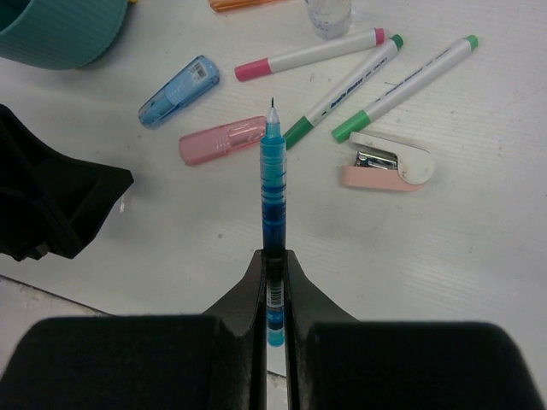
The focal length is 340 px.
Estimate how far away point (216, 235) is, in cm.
31.1
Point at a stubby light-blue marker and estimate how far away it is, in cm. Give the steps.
Location: (180, 92)
Edge pixels: (169, 81), (186, 105)
Size in pixels = √((186 − 169)² + (105 − 81)²) = 29 px
True size ≈ 2.5 cm
Depth = focal length × true size / size in pixels = 340 × 2.5 / 29 = 29.3 cm
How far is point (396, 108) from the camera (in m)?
0.266
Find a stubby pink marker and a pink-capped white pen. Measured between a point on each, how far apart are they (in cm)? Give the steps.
Stubby pink marker: pixel (223, 140), depth ≈ 28.7 cm
Pink-capped white pen: pixel (308, 54), depth ≈ 27.0 cm
Gap across the image ≈ 9.7 cm
Depth gap = 28.7 − 27.0 = 1.7 cm
Distance = √(gap across the image² + depth gap²) = √(9.7² + 1.7²) = 9.8 cm
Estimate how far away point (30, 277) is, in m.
0.367
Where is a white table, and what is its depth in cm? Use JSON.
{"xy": [479, 239], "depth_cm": 26.3}
